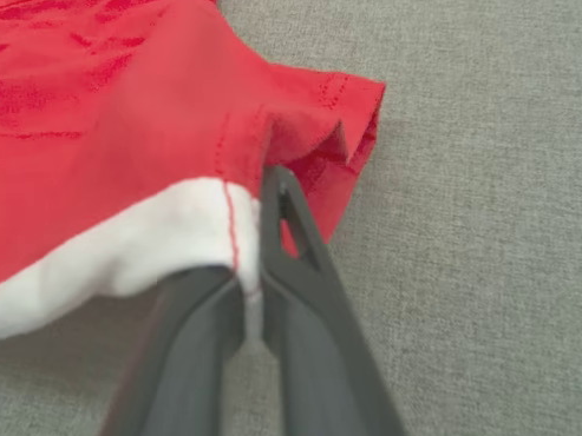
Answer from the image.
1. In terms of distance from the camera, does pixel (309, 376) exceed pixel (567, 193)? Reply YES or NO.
NO
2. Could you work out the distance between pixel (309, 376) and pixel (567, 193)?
0.151m
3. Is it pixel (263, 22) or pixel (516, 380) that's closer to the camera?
Pixel (516, 380)
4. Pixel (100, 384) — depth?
0.174m
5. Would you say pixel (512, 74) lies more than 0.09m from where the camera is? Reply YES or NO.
YES
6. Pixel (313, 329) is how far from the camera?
0.070m
